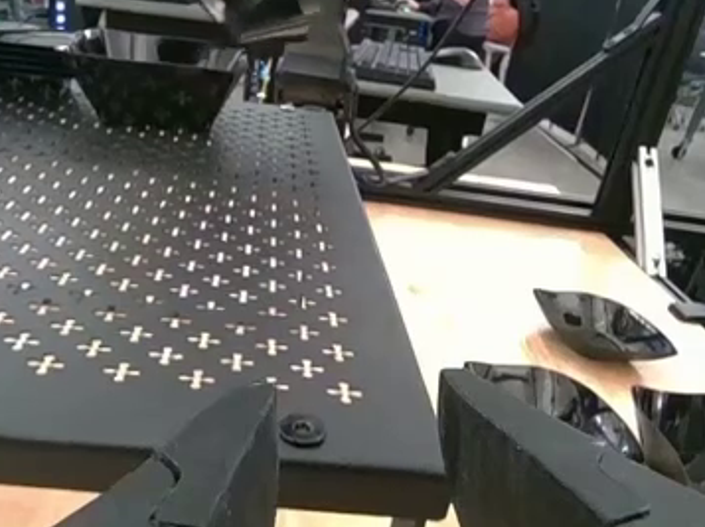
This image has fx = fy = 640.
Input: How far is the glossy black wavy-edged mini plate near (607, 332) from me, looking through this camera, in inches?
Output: 19.5
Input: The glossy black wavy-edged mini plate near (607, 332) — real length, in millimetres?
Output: 95
